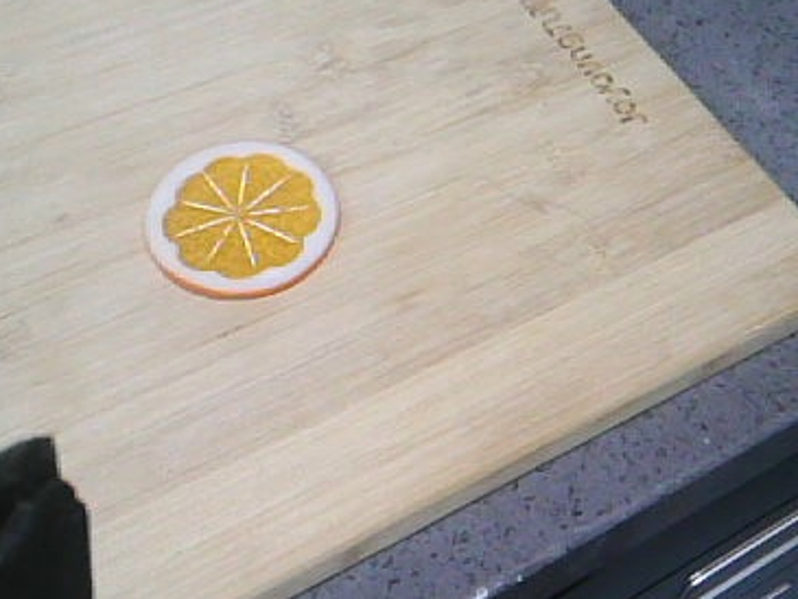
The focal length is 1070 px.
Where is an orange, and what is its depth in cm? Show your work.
Location: (243, 215)
Edges: (147, 219), (337, 219)
Size in the image = 337 - 147 = 190 px
Physical size ≈ 5.6 cm
Distance from the camera = focal length · physical size / size in the image = 1070 · 5.6 / 190 = 31.5 cm
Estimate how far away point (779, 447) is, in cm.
32.1
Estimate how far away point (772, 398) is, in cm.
31.5
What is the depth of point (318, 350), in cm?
30.5
